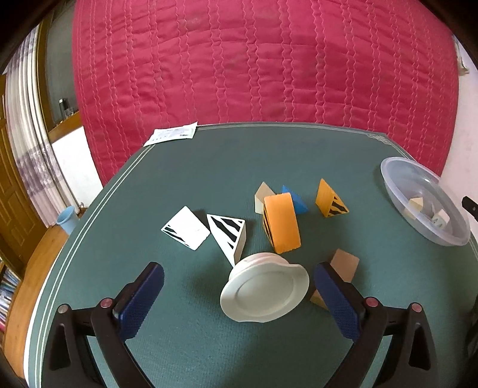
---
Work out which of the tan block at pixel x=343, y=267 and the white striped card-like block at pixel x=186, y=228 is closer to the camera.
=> tan block
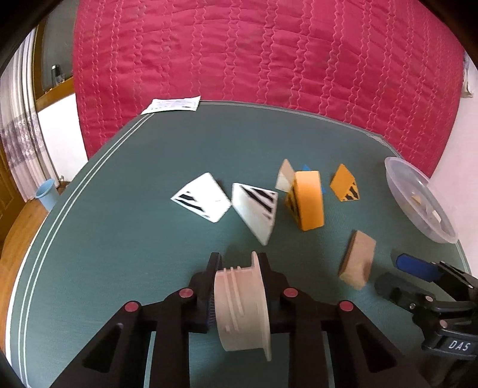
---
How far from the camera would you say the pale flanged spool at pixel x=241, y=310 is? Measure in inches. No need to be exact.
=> 3
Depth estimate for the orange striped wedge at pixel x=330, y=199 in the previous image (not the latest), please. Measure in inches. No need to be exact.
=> 8
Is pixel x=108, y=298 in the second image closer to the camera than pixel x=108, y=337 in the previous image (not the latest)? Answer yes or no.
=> no
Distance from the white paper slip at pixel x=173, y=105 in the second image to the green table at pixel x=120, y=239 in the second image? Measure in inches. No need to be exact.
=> 16
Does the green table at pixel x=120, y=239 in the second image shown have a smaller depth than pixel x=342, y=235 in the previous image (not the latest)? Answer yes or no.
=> yes
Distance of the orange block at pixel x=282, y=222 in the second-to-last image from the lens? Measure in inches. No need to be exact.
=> 7
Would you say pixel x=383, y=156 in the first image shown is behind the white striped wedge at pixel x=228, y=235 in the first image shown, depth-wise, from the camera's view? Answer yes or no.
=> yes
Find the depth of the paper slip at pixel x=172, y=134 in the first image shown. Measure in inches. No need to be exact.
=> 18
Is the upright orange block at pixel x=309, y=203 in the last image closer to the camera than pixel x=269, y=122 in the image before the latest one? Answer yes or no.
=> yes
